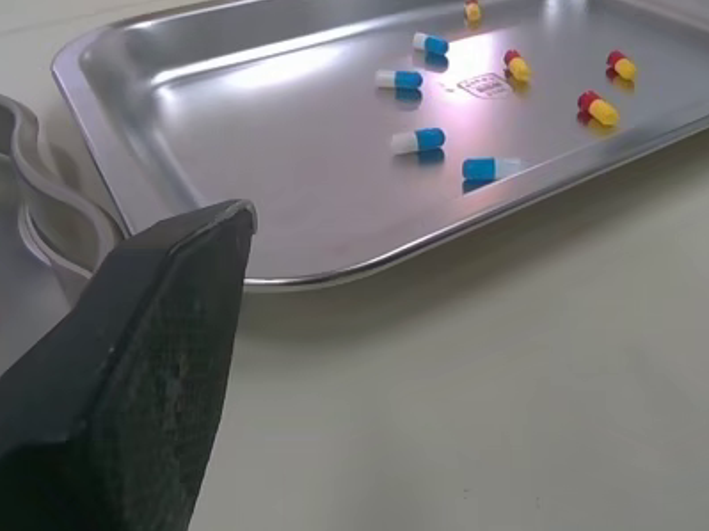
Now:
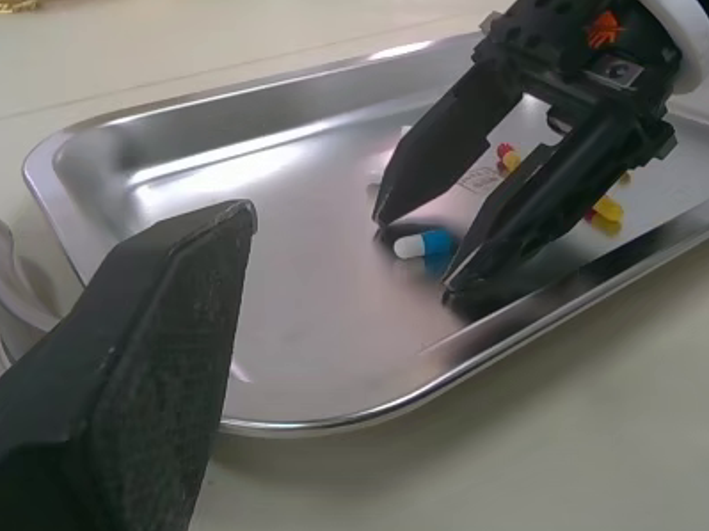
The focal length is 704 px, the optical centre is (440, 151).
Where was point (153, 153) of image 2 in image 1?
[176, 56]
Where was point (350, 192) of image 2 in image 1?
[364, 94]
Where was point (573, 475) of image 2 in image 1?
[531, 345]
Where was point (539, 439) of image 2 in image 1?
[505, 314]
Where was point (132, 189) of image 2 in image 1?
[155, 88]
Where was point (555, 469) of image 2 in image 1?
[515, 340]
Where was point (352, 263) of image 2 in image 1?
[353, 158]
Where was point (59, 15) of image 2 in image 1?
out of view
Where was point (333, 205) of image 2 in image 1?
[342, 105]
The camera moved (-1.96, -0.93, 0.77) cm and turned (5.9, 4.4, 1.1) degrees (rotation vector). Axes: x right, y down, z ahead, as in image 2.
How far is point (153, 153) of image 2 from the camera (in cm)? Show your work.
Match in image 1: (176, 56)
Lens distortion: small
Without the rotation = (176, 56) rotated by (-5.9, -4.4, -1.1) degrees = (114, 133)
Parallax in x = 114 − 153 = -39 px
Pixels from centre = 114 − 440 = -326 px
Depth = (focal length × move right − pixels from centre × move ahead) / parallax = (704 × (-1.96) − (-326) × 0.77) / (-39) = (-1379.84 − (-251.02)) / (-39) = -1128.82 / (-39) = 28.9 cm
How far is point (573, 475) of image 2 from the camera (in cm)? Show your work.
Match in image 1: (531, 345)
Lens distortion: small
Without the rotation = (531, 345) rotated by (-5.9, -4.4, -1.1) degrees = (483, 423)
Parallax in x = 483 − 573 = -90 px
Pixels from centre = 483 − 440 = 43 px
Depth = (focal length × move right − pixels from centre × move ahead) / parallax = (704 × (-1.96) − 43 × 0.77) / (-90) = (-1379.84 − 33.11) / (-90) = -1412.95 / (-90) = 15.7 cm
